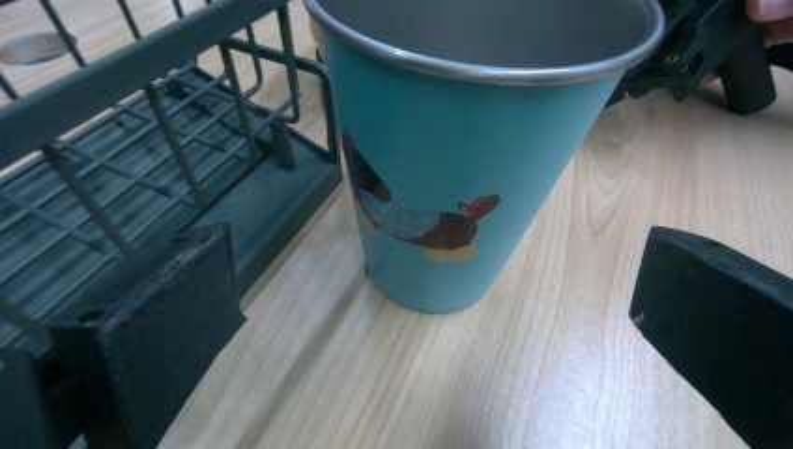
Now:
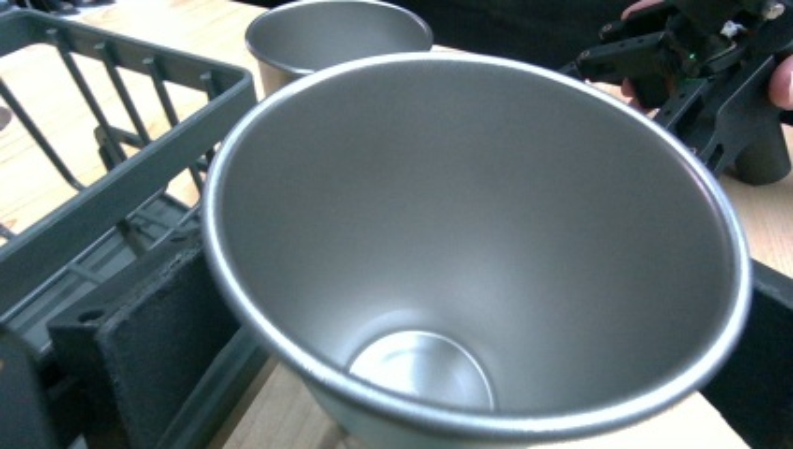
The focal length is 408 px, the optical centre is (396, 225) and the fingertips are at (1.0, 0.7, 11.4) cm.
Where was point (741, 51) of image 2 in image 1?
out of view
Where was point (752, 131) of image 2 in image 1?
[731, 44]
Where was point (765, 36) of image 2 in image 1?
out of view
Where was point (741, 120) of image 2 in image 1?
[720, 32]
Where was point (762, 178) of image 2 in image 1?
[749, 108]
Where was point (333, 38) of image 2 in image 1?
out of view
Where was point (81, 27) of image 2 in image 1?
out of view
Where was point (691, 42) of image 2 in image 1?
out of view
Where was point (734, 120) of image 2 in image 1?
[713, 31]
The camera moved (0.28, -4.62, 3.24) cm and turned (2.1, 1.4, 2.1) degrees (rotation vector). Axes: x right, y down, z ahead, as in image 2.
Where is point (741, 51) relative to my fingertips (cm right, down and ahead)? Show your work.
Same point in image 1: out of view, so can't triangulate
Estimated depth ≈ 17.3 cm
Right of the camera ≈ 14.8 cm
Down from the camera ≈ -7.5 cm
From the fingertips = (right, down, depth) - fingertips = (14.8, -7.5, 17.3) - (1.0, 0.7, 11.4) = (13.8, -8.2, 5.9) cm
Is that point where the fingertips would close? no
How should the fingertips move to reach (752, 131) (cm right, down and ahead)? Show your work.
Same point in image 1: (731, 44)
Lens distortion: small
Without the rotation = (731, 44) rotated by (-2.1, -1.4, -2.1) degrees = (703, 53)
Parallax in y = 53 - 131 = -78 px
Pixels from centre = 53 - 225 = -172 px
Depth = (focal length * move down - pixels from centre * move ahead) / parallax = (408 * (-4.62) - (-172) * 3.24) / (-78) = (-1884.96 - (-557.28)) / (-78) = -1327.68 / (-78) = 17.0 cm
Right of the camera ≈ 15.0 cm
Down from the camera ≈ -3.9 cm
From the fingertips = (right, down, depth) - fingertips = (15.0, -3.9, 17.0) - (1.0, 0.7, 11.4) = (14.0, -4.6, 5.6) cm
Is that point where the fingertips would close? no
